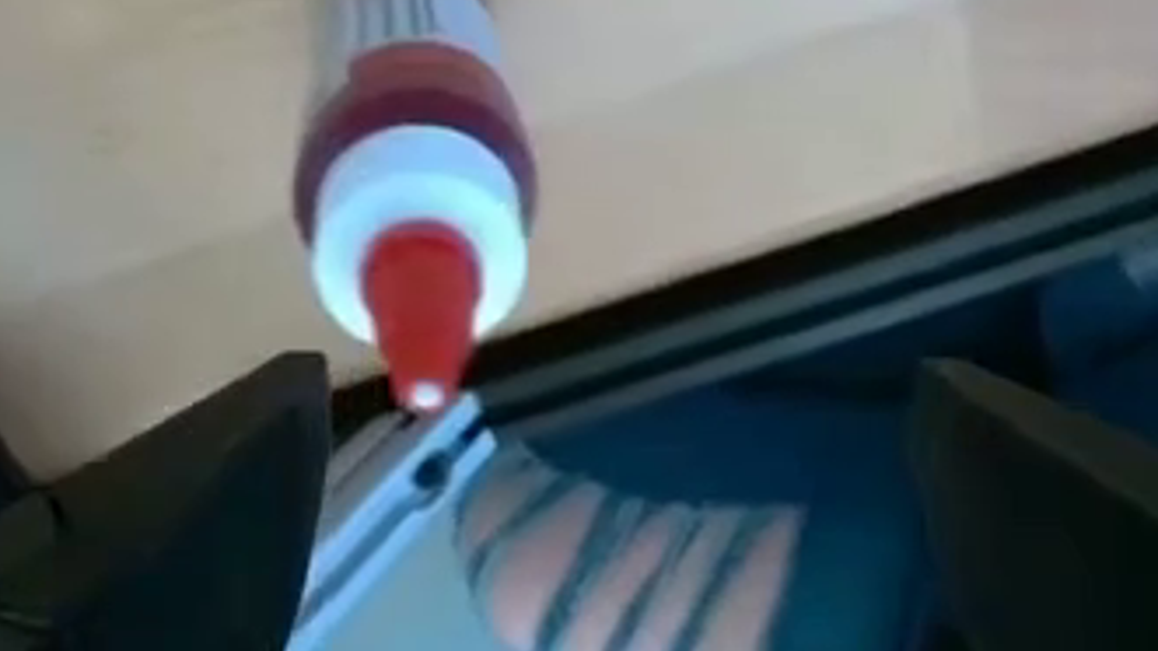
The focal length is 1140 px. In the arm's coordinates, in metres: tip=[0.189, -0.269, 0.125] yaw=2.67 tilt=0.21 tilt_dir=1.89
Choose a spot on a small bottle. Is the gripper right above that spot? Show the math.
Small bottle: at (418, 180)
Spot straight below the gripper: (479, 34)
Gap right in the picture ≈ -0.015 m
Gap up in the picture ≈ 0.008 m, after correcting for the viewing angle (in raw pixels, the point is below the landing spot)
Picture right, in the arm's axes = (cos(yaw), sin(yaw)) = (cos(2.67), sin(2.67)) = (-0.891, 0.454)
Picture up, in the arm's axes = (-sin(yaw), cos(yaw)) = (-0.454, -0.891)
Move = gap right × picture right + gap up × picture up = -0.015 × (-0.891, 0.454) + 0.008 × (-0.454, -0.891) = (0.010, -0.014) m
Target = tip + move = (0.189, -0.269) + (0.010, -0.014) = (0.199, -0.283) m
Length of the move = √(0.010² + (-0.014)²) = 0.017 m
Lined up (within 0.02 m)? 0.017 < 0.02, so yes
